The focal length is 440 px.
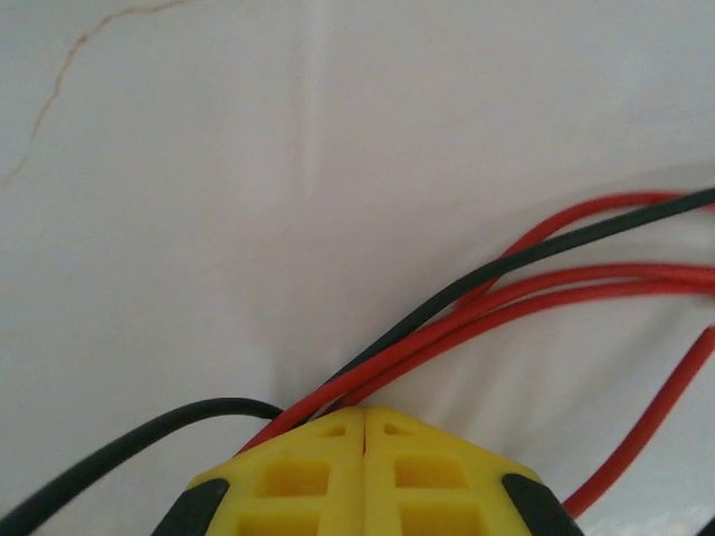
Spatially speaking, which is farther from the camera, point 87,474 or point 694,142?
point 694,142

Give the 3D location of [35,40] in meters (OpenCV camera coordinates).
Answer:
(-0.079, -0.056, 0.107)

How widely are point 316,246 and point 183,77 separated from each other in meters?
0.051

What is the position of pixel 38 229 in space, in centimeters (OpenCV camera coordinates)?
(-7.7, -0.9, 10.5)

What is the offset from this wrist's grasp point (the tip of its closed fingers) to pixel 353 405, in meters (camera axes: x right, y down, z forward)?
(-0.003, -0.006, -0.002)

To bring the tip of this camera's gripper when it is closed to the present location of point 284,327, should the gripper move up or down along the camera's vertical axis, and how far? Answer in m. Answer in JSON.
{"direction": "up", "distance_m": 0.021}

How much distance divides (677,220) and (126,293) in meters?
0.122

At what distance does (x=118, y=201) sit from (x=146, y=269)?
0.018 m

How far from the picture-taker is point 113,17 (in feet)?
0.344

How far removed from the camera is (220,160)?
10.1 centimetres

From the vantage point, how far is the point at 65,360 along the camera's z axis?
0.103 m

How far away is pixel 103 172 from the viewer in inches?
4.09

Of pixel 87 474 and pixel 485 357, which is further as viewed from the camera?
pixel 485 357

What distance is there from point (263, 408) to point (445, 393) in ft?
0.130

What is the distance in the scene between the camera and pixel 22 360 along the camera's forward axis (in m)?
0.104

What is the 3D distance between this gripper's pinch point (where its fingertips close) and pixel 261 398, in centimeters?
2.4

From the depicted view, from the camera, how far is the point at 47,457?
10.3 cm

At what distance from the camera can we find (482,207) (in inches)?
3.73

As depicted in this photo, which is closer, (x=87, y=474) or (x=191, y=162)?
(x=87, y=474)

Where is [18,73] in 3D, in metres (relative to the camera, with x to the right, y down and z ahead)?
(-0.083, -0.048, 0.107)

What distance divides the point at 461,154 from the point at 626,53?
0.041 meters

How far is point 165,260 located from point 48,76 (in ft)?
0.180

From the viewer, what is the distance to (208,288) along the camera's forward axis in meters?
0.100

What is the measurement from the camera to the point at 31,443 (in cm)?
10.3

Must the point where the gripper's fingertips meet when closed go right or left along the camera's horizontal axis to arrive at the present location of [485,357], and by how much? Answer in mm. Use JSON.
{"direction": "right", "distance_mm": 26}
